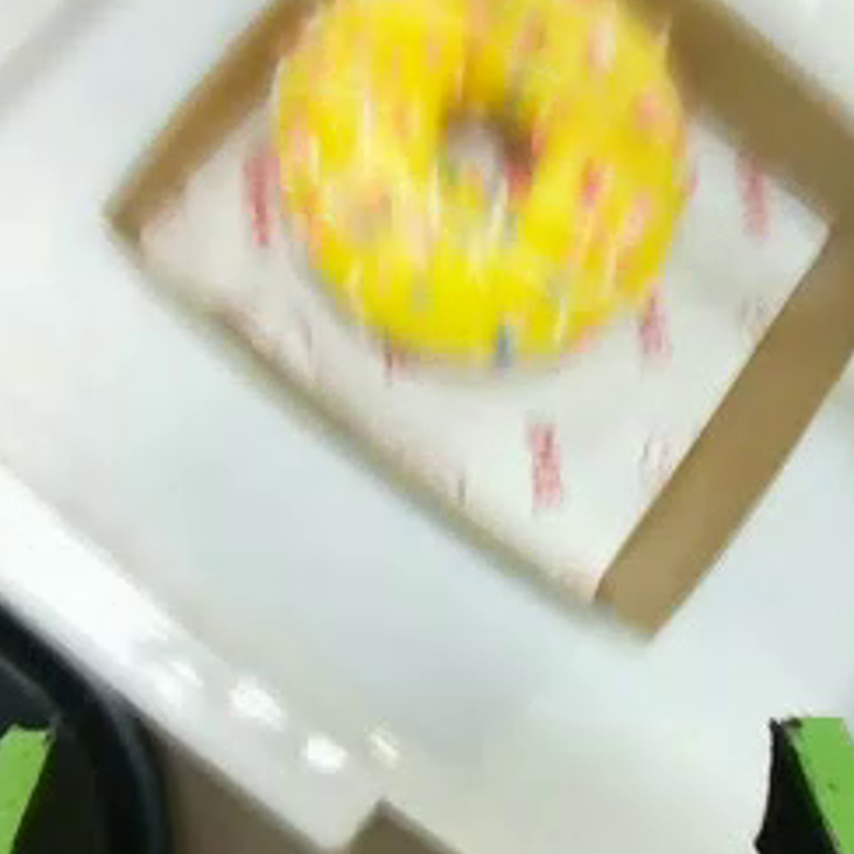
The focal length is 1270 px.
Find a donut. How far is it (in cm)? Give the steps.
Pixel: (477, 106)
Edges: (278, 148), (684, 148)
Apparent size = 684 − 278 = 406 px
Real size ≈ 8.9 cm
Depth = focal length × real size ÷ apparent size = 1270 × 8.9 ÷ 406 = 27.8 cm
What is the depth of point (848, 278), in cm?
29.2
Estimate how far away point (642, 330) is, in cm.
29.6
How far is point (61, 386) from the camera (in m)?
0.264
